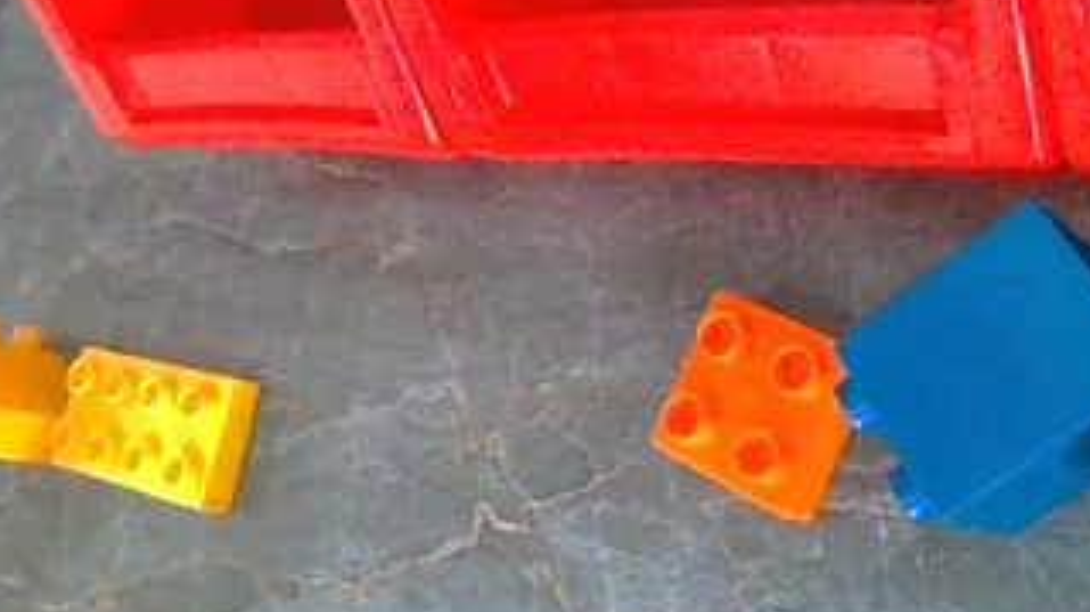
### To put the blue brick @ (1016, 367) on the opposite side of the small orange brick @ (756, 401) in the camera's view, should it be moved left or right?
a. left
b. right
a

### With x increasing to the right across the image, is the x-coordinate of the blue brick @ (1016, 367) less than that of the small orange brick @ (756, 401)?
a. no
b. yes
a

